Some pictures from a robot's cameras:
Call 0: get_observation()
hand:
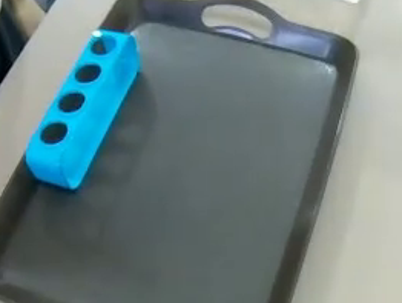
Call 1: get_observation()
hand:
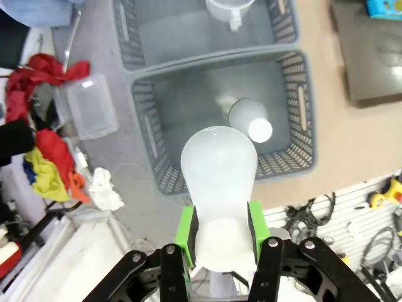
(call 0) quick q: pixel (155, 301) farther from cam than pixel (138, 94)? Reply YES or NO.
NO.
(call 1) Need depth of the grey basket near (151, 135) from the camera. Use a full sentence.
From where the picture was taken, the grey basket near (151, 135) is about 43.2 centimeters away.
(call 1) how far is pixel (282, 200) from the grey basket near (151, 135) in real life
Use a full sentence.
The grey basket near (151, 135) and pixel (282, 200) are 36.0 centimeters apart.
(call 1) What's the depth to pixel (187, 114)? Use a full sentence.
The picture puts pixel (187, 114) at a depth of 48.7 centimeters.
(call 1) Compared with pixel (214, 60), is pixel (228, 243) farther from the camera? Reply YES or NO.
NO.
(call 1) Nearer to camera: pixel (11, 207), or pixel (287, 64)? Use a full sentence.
Out of pixel (11, 207) and pixel (287, 64), closest to the camera is pixel (287, 64).
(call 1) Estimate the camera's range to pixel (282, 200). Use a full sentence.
The distance between the lens and pixel (282, 200) is 55.4 centimeters.
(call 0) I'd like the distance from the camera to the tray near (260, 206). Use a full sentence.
The camera sees the tray near (260, 206) at a depth of 52.3 centimeters.
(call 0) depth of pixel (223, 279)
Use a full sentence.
Seen from the camera, pixel (223, 279) lies at a depth of 48.6 centimeters.
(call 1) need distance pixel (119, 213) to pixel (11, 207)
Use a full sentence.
The actual distance between pixel (119, 213) and pixel (11, 207) is close to 122.7 centimeters.
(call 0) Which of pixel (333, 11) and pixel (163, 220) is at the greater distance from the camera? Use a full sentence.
Of the pair pixel (333, 11) and pixel (163, 220), the one farther out is pixel (333, 11).
